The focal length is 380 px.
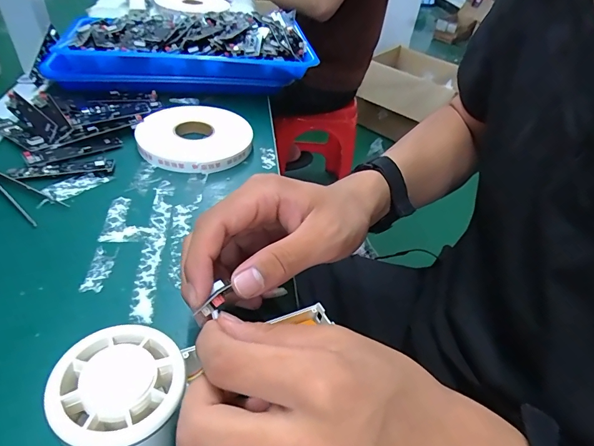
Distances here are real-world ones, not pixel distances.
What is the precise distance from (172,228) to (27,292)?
0.113m

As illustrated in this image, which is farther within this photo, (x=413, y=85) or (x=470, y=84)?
(x=413, y=85)

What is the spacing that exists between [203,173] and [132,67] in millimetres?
195

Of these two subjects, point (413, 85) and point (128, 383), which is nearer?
point (128, 383)

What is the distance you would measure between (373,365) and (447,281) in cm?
28.0

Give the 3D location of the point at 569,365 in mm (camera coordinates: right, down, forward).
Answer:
(179, 93, 256)

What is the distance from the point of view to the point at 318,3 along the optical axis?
0.875 meters

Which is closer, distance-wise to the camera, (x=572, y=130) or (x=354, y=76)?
(x=572, y=130)

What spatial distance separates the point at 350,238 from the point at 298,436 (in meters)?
0.121

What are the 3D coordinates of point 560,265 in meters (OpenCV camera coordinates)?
(0.170, 0.027, 0.250)

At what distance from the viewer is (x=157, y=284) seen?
0.928 ft

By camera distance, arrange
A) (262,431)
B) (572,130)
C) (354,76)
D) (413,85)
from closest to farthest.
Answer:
(262,431)
(572,130)
(354,76)
(413,85)

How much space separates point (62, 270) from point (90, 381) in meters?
0.146

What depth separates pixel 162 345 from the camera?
188 mm

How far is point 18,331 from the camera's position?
0.794 feet

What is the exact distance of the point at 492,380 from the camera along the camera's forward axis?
1.042ft

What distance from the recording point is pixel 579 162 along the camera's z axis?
22.9cm

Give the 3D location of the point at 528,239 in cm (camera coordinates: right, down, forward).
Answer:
(16.3, 1.2, 27.4)

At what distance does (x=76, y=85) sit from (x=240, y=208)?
0.398 m

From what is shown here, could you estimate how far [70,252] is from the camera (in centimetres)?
29.2

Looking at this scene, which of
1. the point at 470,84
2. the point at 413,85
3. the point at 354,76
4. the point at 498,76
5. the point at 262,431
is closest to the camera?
the point at 262,431

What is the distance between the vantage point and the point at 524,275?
27.8cm

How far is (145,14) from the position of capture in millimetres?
721
